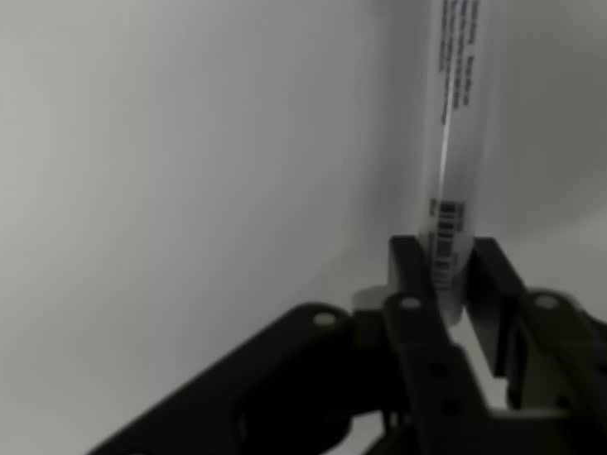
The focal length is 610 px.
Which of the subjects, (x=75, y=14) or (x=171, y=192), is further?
(x=171, y=192)

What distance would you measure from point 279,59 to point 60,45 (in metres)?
0.059

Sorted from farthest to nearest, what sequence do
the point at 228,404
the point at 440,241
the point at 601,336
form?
the point at 440,241 > the point at 601,336 > the point at 228,404

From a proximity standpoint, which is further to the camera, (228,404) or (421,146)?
(421,146)

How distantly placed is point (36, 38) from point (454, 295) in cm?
13.1

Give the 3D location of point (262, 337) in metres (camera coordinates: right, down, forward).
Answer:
(-0.008, 0.021, 0.116)

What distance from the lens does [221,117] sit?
176 millimetres

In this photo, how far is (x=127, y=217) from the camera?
0.191m

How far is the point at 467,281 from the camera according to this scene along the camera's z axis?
0.161 metres

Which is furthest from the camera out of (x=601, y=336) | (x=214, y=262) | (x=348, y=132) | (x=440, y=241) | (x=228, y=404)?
(x=214, y=262)

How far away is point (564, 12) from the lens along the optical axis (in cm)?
16.0

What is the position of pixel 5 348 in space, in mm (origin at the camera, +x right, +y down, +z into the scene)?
(-101, 41, 216)

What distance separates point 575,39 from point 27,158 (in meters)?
0.160

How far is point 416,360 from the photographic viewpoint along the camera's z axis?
10.0cm

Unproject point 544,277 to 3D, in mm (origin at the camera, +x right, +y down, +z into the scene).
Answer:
(82, 17, 202)

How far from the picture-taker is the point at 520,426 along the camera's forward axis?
0.304ft

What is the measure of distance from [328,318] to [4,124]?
0.116 metres

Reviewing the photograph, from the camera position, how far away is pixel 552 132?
0.579ft

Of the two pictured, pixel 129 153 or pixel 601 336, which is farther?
pixel 129 153

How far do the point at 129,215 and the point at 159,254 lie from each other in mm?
16

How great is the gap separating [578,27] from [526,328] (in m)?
0.092

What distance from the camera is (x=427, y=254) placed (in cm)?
15.6

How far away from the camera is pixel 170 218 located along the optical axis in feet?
0.629
